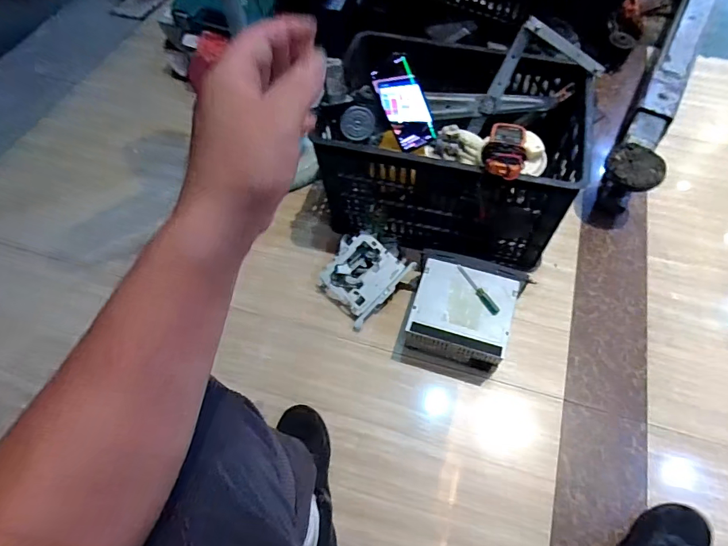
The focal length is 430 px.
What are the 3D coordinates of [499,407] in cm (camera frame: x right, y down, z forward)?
(25.8, 25.5, 78.7)

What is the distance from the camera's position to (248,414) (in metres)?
0.389

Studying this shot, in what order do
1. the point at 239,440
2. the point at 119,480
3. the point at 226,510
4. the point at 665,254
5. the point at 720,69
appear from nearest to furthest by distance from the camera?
the point at 119,480
the point at 226,510
the point at 239,440
the point at 665,254
the point at 720,69

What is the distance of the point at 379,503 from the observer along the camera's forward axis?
73.3cm

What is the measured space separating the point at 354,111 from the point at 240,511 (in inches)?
26.91

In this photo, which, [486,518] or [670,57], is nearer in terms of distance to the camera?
[486,518]

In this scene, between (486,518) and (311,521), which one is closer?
(311,521)

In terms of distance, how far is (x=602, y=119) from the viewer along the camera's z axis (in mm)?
1203

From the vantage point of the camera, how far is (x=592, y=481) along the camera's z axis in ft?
2.334

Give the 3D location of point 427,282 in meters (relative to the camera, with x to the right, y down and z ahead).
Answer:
(0.123, 0.018, 0.806)

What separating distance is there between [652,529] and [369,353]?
0.548m

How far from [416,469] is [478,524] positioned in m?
0.135

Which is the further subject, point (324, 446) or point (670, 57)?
point (670, 57)

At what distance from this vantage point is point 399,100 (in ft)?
2.611

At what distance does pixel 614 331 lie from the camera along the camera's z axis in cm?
84.2

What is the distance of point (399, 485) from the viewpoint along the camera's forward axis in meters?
0.748

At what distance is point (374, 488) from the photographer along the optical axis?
2.445 ft

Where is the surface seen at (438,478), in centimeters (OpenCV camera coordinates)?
(13.4, 36.6, 75.1)

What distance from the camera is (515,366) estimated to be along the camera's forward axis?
2.687 feet

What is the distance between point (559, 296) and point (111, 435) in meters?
0.866

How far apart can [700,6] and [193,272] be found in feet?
5.438

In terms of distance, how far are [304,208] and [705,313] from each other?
93.0 centimetres

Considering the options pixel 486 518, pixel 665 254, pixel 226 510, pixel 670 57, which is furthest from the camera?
pixel 670 57
